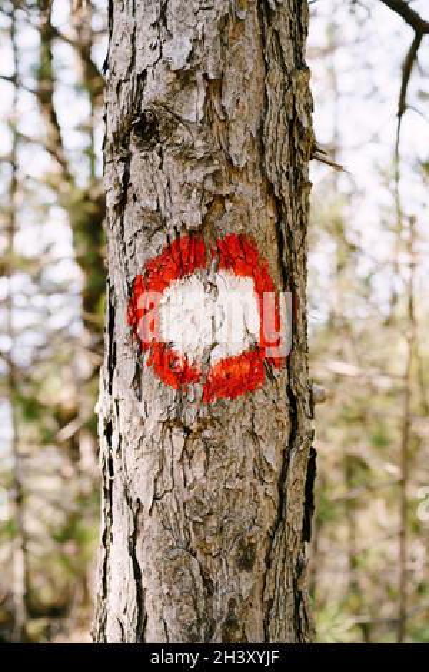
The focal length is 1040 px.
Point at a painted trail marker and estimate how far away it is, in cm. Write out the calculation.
Pixel: (209, 316)
Opposite edges: (165, 248), (255, 388)
Span in pixels = sqrt((255 - 165)**2 + (388 - 248)**2) = 166 px
Physical span ~ 12.0 cm
Distance = focal length * physical span / span in pixels = 1040 * 12.0 / 166 = 75.2 cm
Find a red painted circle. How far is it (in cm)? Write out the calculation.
Pixel: (180, 268)
Opposite edges: (186, 236), (219, 398)
Span in pixels = sqrt((219 - 186)**2 + (398 - 236)**2) = 165 px
Physical span ~ 12.0 cm
Distance = focal length * physical span / span in pixels = 1040 * 12.0 / 165 = 75.6 cm
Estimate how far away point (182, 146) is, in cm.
74.9
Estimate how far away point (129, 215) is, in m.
0.769
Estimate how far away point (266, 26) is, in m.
0.771
